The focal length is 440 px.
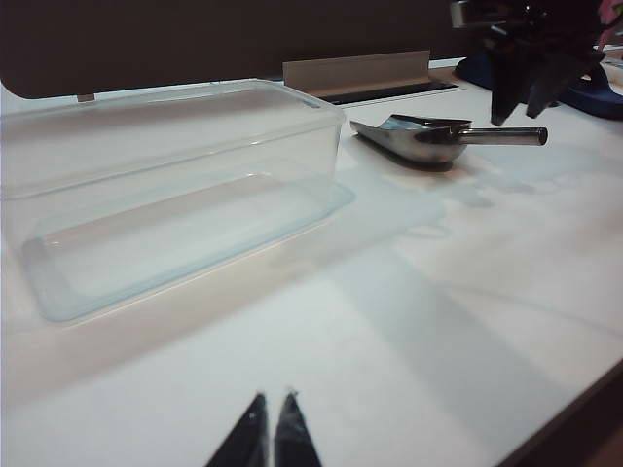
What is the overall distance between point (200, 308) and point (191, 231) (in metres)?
0.089

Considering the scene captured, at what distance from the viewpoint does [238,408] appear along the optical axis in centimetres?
25.4

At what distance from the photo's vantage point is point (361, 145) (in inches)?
24.20

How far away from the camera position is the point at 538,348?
311 mm

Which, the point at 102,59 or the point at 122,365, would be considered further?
the point at 102,59

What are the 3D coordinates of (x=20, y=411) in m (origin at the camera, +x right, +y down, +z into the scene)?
(-0.163, 0.096, 0.241)

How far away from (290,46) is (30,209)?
617 millimetres

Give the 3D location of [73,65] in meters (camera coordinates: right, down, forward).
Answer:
(-0.339, -0.233, 0.611)

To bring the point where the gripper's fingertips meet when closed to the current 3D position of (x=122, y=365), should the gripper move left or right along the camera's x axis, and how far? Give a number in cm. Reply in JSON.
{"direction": "left", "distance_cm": 11.2}

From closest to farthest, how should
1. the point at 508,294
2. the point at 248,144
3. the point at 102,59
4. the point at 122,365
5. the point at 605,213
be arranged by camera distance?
the point at 122,365 → the point at 248,144 → the point at 508,294 → the point at 605,213 → the point at 102,59

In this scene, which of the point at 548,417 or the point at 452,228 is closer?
the point at 548,417

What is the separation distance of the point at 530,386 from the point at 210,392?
0.651 feet

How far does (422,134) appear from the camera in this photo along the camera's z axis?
1.733 ft

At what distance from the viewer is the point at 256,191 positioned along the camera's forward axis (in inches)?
15.19

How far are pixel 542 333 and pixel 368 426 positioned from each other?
0.158m

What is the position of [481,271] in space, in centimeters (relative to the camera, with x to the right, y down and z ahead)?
(14.0, 3.2, 38.3)

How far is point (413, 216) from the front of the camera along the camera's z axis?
0.458 metres

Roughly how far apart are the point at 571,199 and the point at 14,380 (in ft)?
1.800

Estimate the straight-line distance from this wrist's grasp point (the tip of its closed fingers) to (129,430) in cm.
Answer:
18.3

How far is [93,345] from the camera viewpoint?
283 mm

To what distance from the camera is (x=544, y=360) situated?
301mm

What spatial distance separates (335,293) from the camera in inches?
13.58

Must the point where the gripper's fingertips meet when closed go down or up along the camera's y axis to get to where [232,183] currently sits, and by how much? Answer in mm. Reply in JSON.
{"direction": "up", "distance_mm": 79}

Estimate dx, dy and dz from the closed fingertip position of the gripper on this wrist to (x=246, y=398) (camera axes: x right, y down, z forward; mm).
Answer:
(-34, 58, 165)

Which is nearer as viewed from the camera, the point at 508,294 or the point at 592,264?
the point at 508,294

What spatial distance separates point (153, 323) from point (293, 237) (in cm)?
14.9

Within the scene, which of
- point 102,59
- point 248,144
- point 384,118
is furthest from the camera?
point 384,118
